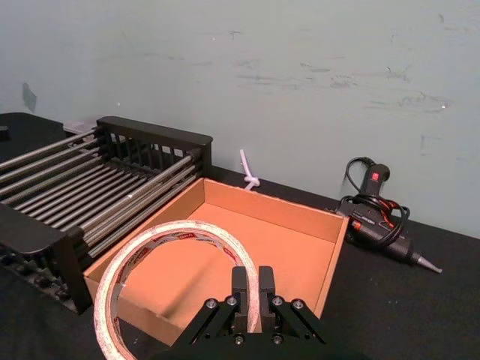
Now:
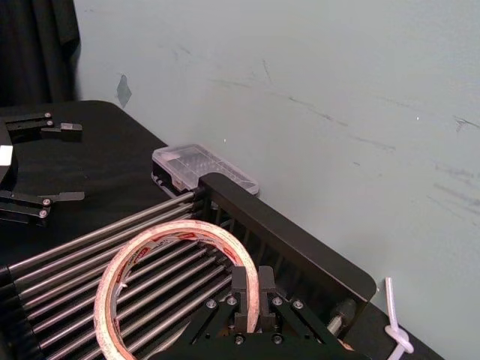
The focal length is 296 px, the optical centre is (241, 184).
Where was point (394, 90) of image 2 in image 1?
[197, 26]
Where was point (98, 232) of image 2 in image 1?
[26, 155]
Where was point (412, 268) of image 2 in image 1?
[249, 136]
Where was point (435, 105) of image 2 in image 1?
[218, 27]
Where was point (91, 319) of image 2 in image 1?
[38, 213]
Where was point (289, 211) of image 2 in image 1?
hidden
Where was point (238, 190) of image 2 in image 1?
[126, 120]
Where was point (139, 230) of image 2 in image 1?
[58, 157]
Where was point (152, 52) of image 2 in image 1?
[43, 54]
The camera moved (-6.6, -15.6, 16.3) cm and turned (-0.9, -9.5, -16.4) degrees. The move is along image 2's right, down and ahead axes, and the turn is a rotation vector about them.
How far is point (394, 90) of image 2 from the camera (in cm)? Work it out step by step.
Match in image 1: (197, 26)
Lens distortion: small
Corrected for the turn = (197, 26) rotated by (0.9, 9.5, 16.4) degrees = (293, 21)
Parallax in x = 293 − 394 = -101 px
Pixels from centre = 293 − 241 = 52 px
Depth = (focal length × move right − pixels from centre × move ahead) / parallax = (296 × (-6.6) − 52 × 16.3) / (-101) = (-1953.6 − 847.6) / (-101) = -2801.2 / (-101) = 27.7 cm
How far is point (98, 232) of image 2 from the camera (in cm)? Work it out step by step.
Match in image 1: (26, 155)
Lens distortion: small
Corrected for the turn = (26, 155) rotated by (0.9, 9.5, 16.4) degrees = (108, 106)
Parallax in y = 106 − 232 = -126 px
Pixels from centre = 106 − 184 = -78 px
Depth = (focal length × move down − pixels from centre × move ahead) / parallax = (296 × (-15.6) − (-78) × 16.3) / (-126) = (-4617.6 − (-1271.4)) / (-126) = -3346.2 / (-126) = 26.6 cm
